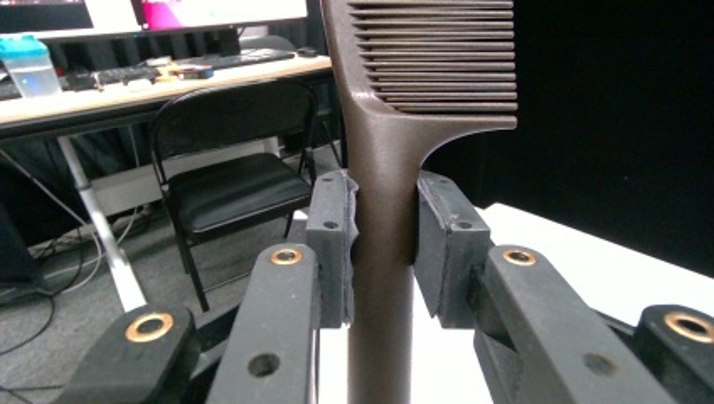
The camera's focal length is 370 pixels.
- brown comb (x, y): (x=396, y=127)
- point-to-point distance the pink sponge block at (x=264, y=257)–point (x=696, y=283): Not in this picture.
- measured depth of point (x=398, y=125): 3.7 inches.
